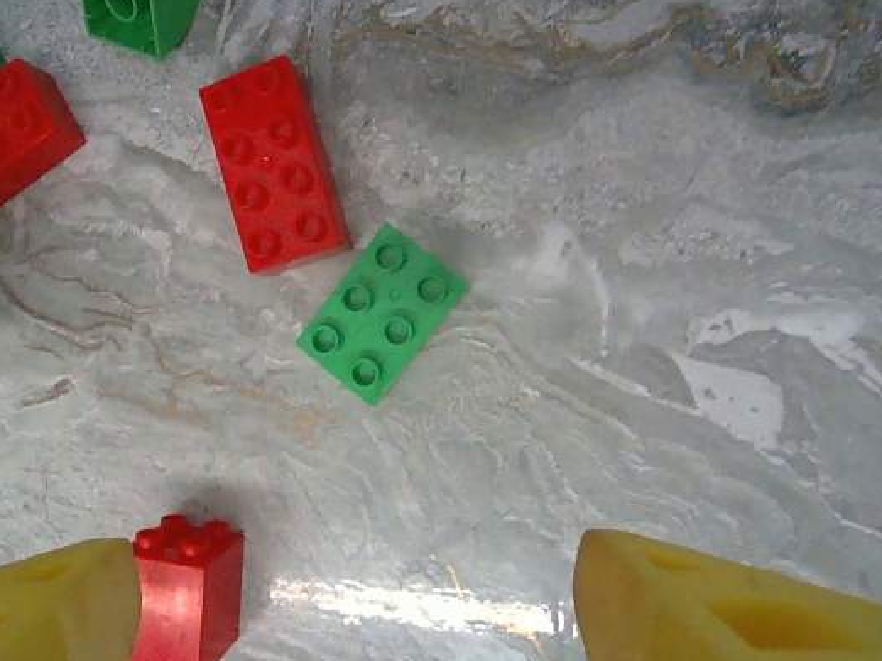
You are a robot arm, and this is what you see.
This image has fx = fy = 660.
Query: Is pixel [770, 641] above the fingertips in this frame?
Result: no
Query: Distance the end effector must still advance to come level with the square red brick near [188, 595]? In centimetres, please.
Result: ~7.8 centimetres
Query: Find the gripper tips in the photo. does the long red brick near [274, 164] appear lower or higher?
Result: higher
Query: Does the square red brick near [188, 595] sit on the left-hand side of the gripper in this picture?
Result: yes
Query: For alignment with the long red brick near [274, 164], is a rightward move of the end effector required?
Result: no
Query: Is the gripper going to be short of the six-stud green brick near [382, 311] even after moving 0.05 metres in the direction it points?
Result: yes
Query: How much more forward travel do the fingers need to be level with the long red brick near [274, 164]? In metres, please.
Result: ~0.140 metres
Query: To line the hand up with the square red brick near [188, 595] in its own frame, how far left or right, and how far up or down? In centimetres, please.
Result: left by 5.1 centimetres and down by 9.3 centimetres
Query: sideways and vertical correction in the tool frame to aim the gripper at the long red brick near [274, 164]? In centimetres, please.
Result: left by 2.5 centimetres and up by 2.6 centimetres
